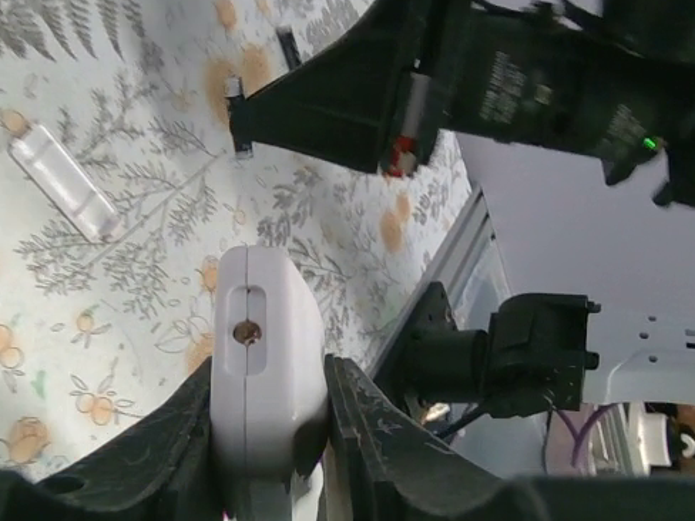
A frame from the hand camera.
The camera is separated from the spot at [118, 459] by 8.0 centimeters.
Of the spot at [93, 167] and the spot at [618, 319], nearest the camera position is the spot at [93, 167].
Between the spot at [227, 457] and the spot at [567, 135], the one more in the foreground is the spot at [227, 457].
